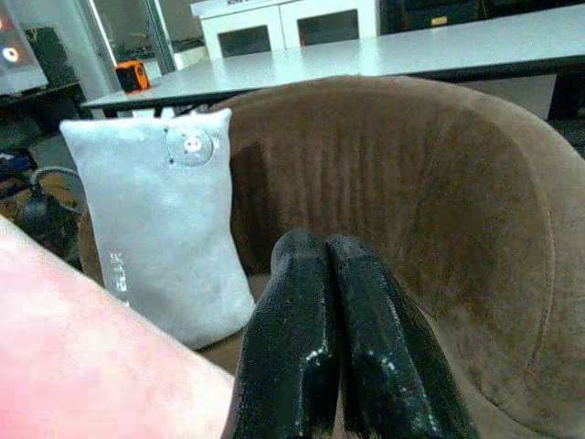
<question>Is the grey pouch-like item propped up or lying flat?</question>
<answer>It is propped up, leaning against the backrest.</answer>
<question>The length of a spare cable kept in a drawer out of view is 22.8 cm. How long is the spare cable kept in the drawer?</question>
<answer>22.8 cm</answer>
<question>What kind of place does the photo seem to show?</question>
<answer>It shows an indoor room that looks like an office or lab.</answer>
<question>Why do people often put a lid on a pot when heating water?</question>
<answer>A lid keeps the heat in, so the water boils sooner.</answer>
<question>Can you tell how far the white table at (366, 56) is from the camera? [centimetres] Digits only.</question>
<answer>99.0</answer>
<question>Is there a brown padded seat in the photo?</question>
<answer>Yes, there is.</answer>
